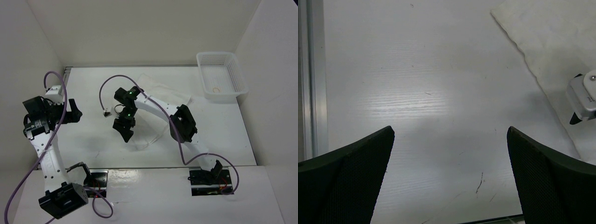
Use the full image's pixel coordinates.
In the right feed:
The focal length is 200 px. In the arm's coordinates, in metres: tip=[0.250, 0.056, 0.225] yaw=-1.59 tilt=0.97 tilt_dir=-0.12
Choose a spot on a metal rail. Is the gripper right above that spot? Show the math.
Metal rail: pixel (310, 70)
Going straight down, the gripper lands at: (437, 125)
Error right in the image ≈ -0.227 m
Error up in the image ≈ 0.095 m
Image right, in the arm's axes = (cos(yaw), sin(yaw)) = (cos(-1.59), sin(-1.59)) = (-0.019, -1.000)
Image up, in the arm's axes = (-sin(yaw), cos(yaw)) = (1.000, -0.019)
Move = error right * image right + error up * image up = -0.227 * (-0.019, -1.000) + 0.095 * (1.000, -0.019) = (0.099, 0.225) m
Goal = tip + move = (0.250, 0.056) + (0.099, 0.225) = (0.349, 0.281) m
Length of the move = sqrt(0.099^2 + 0.225^2) = 0.246 m
Lined up (within 0.02 m)? 0.246 >= 0.02, so no
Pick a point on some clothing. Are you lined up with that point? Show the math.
Clothing: pixel (556, 30)
Going straight down, the gripper lands at: (437, 125)
Error right in the image ≈ 0.248 m
Error up in the image ≈ 0.203 m
Image right, in the arm's axes = (cos(yaw), sin(yaw)) = (cos(-1.59), sin(-1.59)) = (-0.019, -1.000)
Image up, in the arm's axes = (-sin(yaw), cos(yaw)) = (1.000, -0.019)
Move = error right * image right + error up * image up = 0.248 * (-0.019, -1.000) + 0.203 * (1.000, -0.019) = (0.198, -0.252) m
Goal = tip + move = (0.250, 0.056) + (0.198, -0.252) = (0.448, -0.196) m
Length of the move = sqrt(0.198^2 + (-0.252)^2) = 0.320 m
Lined up (within 0.02 m)? 0.320 >= 0.02, so no
